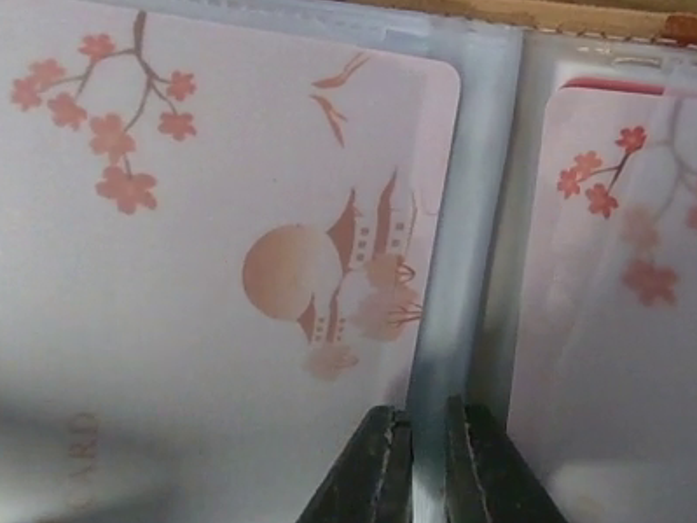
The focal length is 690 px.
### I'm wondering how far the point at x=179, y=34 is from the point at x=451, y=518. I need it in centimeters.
About 6.9 centimeters.

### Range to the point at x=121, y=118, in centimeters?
About 9.0 centimeters.

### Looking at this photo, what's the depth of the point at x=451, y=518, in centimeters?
About 8.4 centimeters.

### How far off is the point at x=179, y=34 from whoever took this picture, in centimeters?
About 8.8 centimeters.

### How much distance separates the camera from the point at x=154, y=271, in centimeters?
About 9.2 centimeters.

